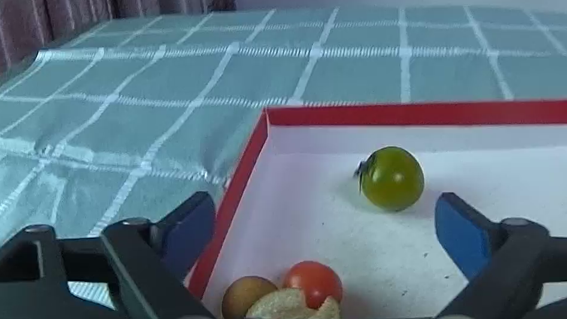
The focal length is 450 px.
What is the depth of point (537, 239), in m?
0.09
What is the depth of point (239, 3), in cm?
133.7
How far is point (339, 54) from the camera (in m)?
0.46
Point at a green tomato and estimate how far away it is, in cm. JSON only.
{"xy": [390, 178], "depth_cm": 22.7}
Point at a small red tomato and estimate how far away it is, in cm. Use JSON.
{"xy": [313, 278], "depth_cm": 17.1}
